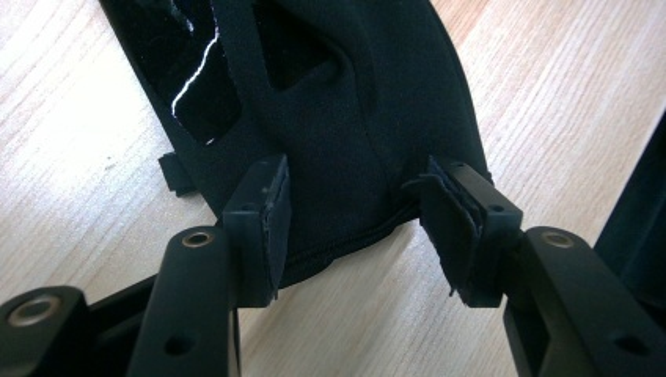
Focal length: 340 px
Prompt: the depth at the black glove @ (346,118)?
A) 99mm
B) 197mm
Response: A

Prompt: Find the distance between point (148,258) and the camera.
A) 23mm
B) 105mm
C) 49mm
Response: B

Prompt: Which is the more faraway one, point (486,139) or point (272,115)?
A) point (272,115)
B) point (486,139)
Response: B

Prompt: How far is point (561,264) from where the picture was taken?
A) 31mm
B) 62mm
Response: B

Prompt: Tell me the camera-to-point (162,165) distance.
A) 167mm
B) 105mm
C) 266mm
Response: B

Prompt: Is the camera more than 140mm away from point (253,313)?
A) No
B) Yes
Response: A

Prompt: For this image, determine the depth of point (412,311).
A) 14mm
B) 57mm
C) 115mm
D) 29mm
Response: C

